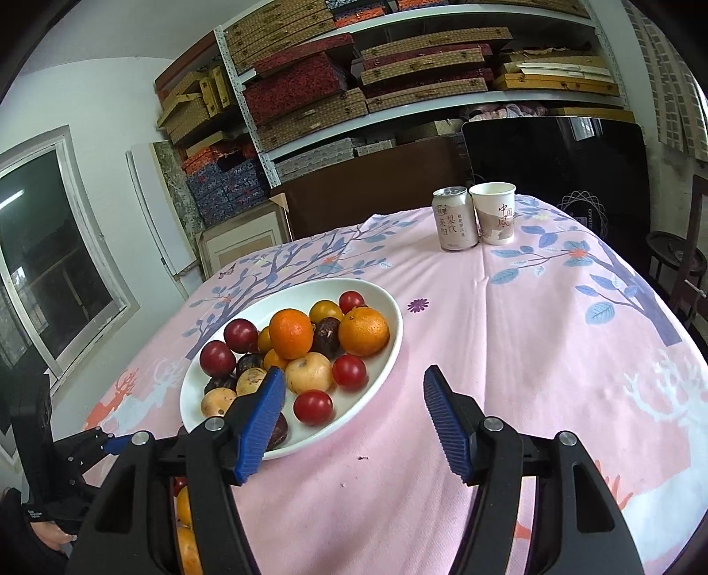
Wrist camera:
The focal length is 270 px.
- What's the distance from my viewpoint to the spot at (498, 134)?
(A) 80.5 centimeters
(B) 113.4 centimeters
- (A) 80.5 centimeters
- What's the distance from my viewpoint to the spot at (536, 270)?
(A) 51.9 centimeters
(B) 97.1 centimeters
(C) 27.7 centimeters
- (C) 27.7 centimeters
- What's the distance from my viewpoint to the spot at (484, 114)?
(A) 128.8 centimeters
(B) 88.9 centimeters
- (B) 88.9 centimeters
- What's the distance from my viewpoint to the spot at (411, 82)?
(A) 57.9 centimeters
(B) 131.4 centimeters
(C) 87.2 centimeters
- (C) 87.2 centimeters
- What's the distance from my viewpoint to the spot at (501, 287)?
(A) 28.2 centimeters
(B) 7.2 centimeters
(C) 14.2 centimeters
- (A) 28.2 centimeters
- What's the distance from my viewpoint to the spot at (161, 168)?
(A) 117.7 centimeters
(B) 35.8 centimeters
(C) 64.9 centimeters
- (A) 117.7 centimeters
